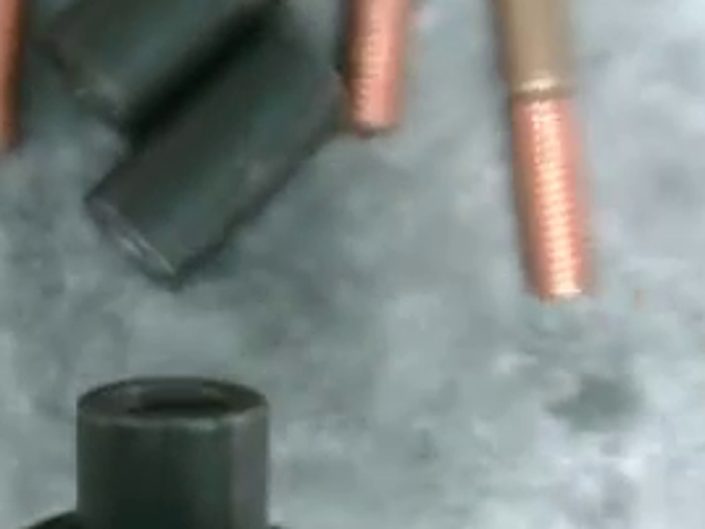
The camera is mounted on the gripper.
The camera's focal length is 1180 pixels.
### How far is it from the point at x=564, y=327 over to the dark sleeve near x=169, y=461?
[A] 7 inches
[B] 3 inches
[C] 5 inches
[D] 2 inches
B

### Need depth of the dark sleeve near x=169, y=461 from the camera.
[A] 2 inches
[B] 8 inches
[C] 4 inches
C

### How far does the point at x=301, y=480 sit from the point at x=253, y=93?
[A] 2 inches
[B] 4 inches
[C] 1 inch
A

### distance from camera to the point at x=222, y=175?
[A] 3 inches
[B] 6 inches
[C] 12 inches
[D] 26 inches
B

### In this picture, how far from the camera is the point at x=93, y=377?
[A] 13 inches
[B] 1 inch
[C] 6 inches
[D] 3 inches
C

